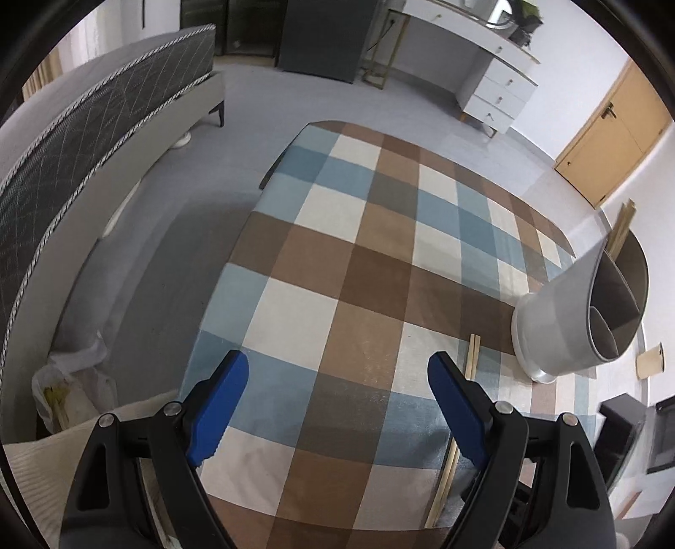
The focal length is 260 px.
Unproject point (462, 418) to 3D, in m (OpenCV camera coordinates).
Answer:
(0.044, 0.045, 0.075)

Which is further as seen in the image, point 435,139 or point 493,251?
point 435,139

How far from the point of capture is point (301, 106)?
3.177ft

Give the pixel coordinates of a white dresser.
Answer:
[494, 85]

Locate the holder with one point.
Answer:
(578, 317)

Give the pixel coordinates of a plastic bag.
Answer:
(68, 389)

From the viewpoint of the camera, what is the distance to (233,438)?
0.525ft

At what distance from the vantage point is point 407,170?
0.33m

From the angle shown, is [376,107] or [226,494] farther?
[376,107]

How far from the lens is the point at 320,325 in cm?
21.3

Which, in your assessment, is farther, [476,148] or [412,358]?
[476,148]

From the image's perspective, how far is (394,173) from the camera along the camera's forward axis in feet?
1.04

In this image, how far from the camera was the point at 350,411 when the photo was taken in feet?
0.62

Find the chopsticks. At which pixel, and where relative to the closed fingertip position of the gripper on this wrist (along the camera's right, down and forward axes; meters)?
(471, 355), offset (0.132, 0.031, 0.096)

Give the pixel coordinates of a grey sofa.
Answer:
(85, 139)

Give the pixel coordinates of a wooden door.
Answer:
[612,139]

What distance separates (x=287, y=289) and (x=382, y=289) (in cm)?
8.6

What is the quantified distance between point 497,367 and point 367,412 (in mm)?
152

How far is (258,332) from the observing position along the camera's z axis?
0.20 meters

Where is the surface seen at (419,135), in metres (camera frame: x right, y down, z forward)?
(0.402, -0.737, 1.059)

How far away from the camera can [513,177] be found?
1.17 metres

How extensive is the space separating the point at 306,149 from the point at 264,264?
0.18m

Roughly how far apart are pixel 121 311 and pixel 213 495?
56.7 cm
